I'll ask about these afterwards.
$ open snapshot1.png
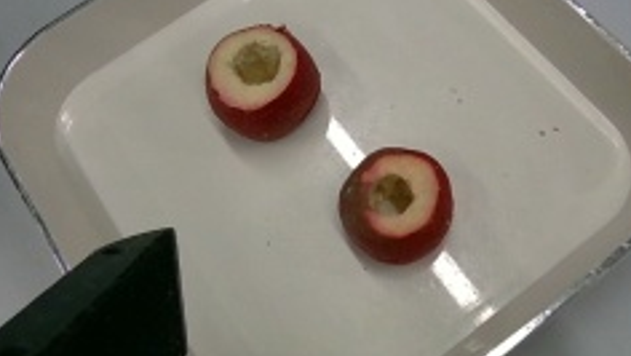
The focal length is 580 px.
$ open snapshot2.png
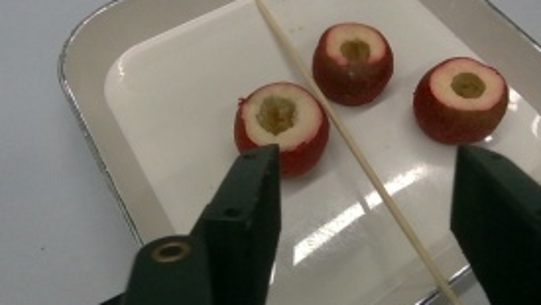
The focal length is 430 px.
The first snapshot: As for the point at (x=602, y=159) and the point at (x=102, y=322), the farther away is the point at (x=602, y=159).
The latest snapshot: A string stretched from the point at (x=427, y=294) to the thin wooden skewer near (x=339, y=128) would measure 6.6 cm.
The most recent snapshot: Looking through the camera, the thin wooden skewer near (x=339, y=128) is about 15.4 cm away.
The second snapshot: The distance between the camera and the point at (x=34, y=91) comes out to 17.7 cm.
